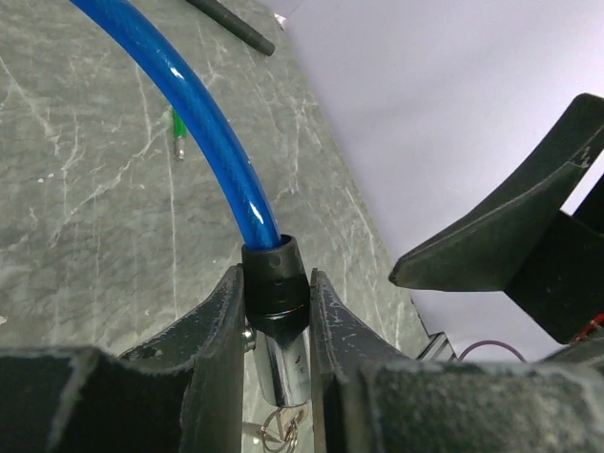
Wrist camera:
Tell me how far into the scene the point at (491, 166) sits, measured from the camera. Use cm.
The depth is 67.9 centimetres.
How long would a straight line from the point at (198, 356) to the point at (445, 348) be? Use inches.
About 30.3 inches.
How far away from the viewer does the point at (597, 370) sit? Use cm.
12.1 centimetres from the camera.
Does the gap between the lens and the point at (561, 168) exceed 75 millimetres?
yep
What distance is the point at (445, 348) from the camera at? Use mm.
Close to 758 millimetres.
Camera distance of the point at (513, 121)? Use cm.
Estimated at 65.0 centimetres.
